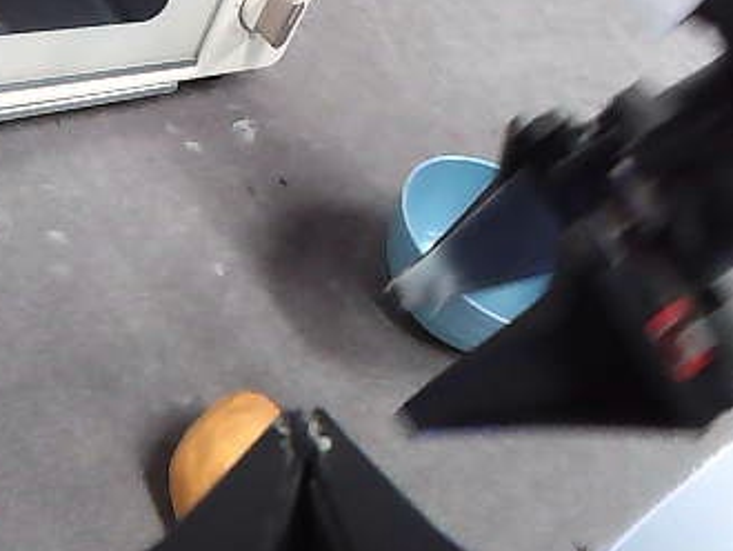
(1) is the spot at (545, 98) closer than 50 cm to the camera
(Y/N)
Solution: N
(2) is the spot at (152, 385) closer than 30 cm to the camera
(Y/N)
Solution: N
(3) is the spot at (580, 85) closer than 50 cm to the camera
(Y/N)
Solution: N
(4) is the spot at (103, 418) closer than 90 cm to the camera
(Y/N)
Solution: Y
(5) is the spot at (438, 449) closer than 70 cm to the camera
(Y/N)
Solution: Y
(6) is the spot at (511, 109) closer than 40 cm to the camera
(Y/N)
Solution: N
(7) What's the depth of the spot at (676, 103) in this frame?
Solution: 30.8 cm
(8) Not the pixel distance, the real one: how far is the spot at (438, 449) from the spot at (676, 103)?
Solution: 23.8 cm
